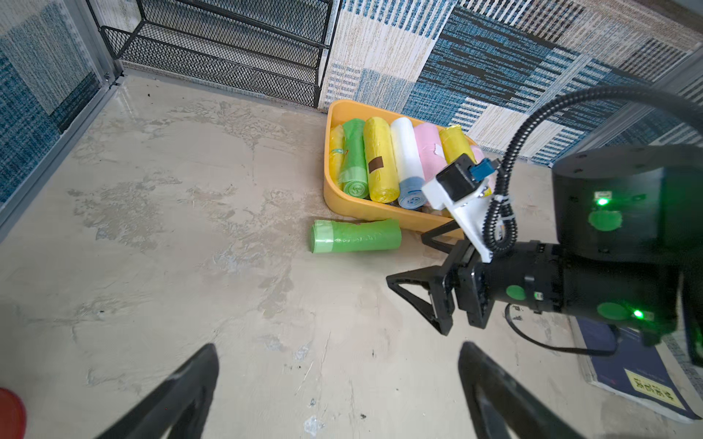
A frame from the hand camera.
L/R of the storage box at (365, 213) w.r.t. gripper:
Right.
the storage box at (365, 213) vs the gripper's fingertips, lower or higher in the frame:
Higher.
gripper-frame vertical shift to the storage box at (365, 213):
9.5 cm down.
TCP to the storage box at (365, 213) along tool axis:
29.9 cm.
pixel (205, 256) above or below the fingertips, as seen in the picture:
Above.
